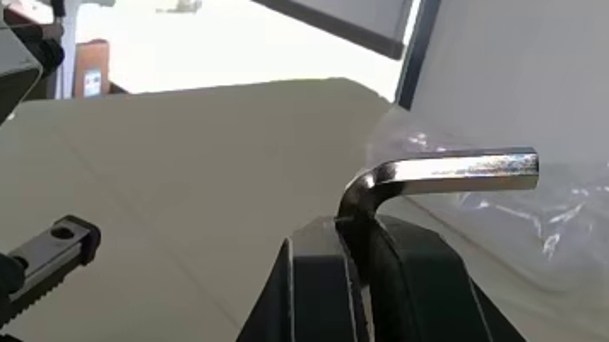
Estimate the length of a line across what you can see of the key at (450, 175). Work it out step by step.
Actual size ≈ 2.6 cm
Endpoints: (344, 193), (538, 161)
Apparent size = sqrt((538 - 344)^2 + (193 - 161)^2) = 197 px
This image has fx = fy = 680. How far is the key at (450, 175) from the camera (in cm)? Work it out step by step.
Depth = focal length * actual size / apparent size = 680 * 2.6 / 197 = 9.0 cm
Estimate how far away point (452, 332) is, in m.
0.067
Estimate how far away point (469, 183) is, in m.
0.090
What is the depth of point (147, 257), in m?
0.441
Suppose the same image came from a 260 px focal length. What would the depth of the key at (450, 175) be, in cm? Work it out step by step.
Depth = focal length * actual size / apparent size = 260 * 2.6 / 197 = 3.4 cm
